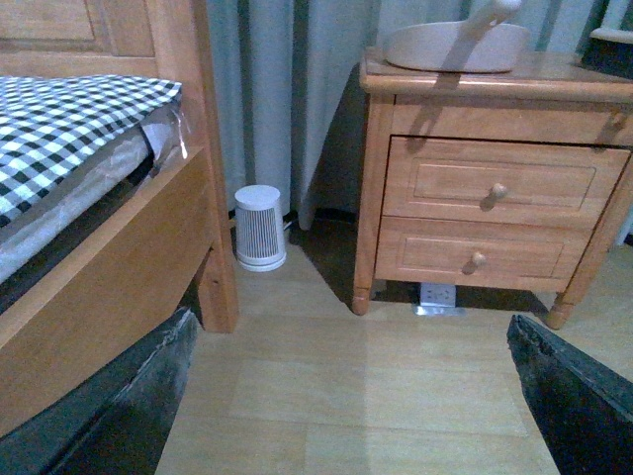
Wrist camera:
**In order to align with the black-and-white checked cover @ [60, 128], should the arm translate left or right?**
Hmm, left.

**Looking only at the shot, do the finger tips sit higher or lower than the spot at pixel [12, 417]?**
In the shot, the finger tips appear higher than the spot at pixel [12, 417].

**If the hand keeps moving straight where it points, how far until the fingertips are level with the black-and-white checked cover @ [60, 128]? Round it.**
It's 27cm.

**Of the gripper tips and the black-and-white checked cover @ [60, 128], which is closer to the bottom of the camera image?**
The gripper tips are closer to the bottom edge than the black-and-white checked cover @ [60, 128].

